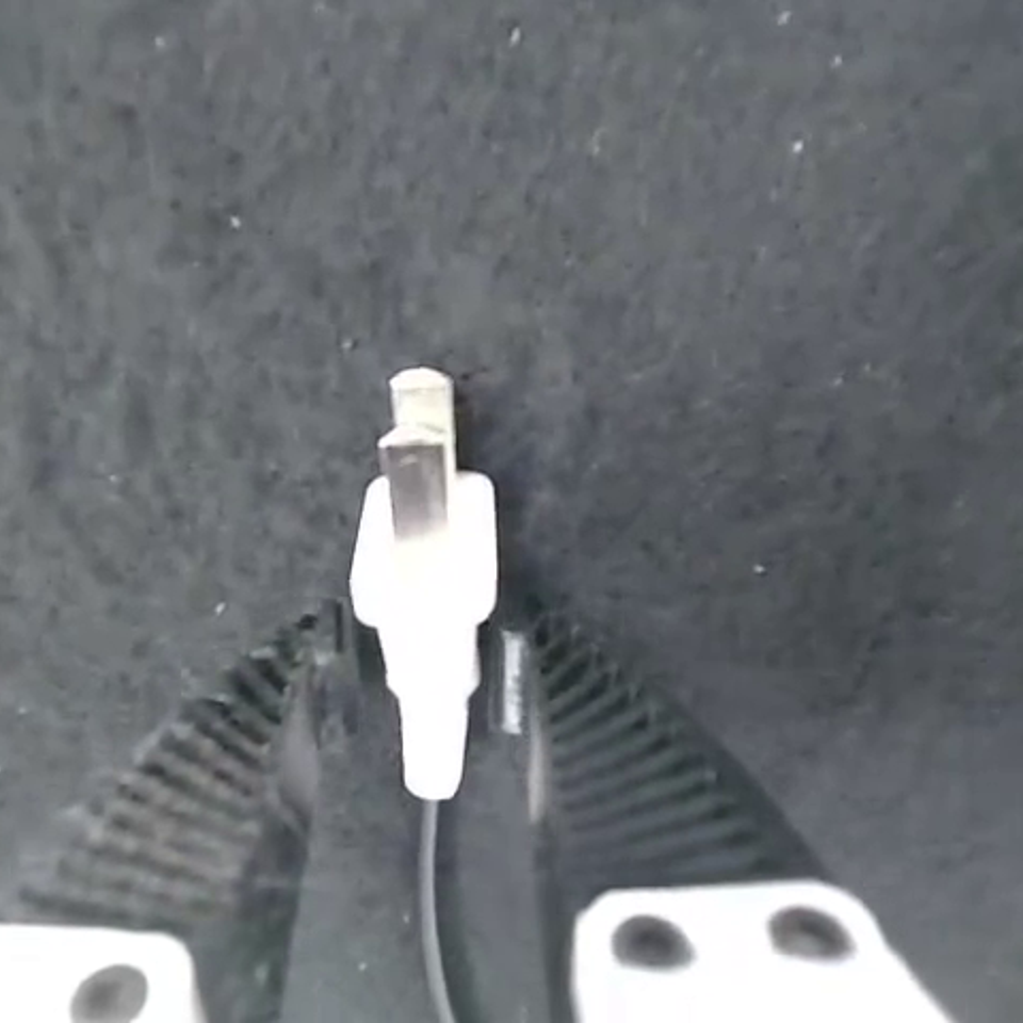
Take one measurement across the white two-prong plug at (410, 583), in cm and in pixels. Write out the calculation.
True size: about 1.6 cm
Edges: (350, 578), (494, 590)
Size in pixels = sqrt((494 - 350)^2 + (590 - 578)^2) = 144 px
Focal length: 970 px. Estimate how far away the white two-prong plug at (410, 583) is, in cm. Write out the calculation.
Distance from the camera = focal length * true size / size in pixels = 970 * 1.6 / 144 = 10.8 cm
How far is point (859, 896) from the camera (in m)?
0.131
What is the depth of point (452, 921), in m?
0.133
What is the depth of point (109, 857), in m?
0.083
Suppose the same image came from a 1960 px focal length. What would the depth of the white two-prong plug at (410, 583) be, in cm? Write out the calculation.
Distance from the camera = focal length * true size / size in pixels = 1960 * 1.6 / 144 = 21.8 cm
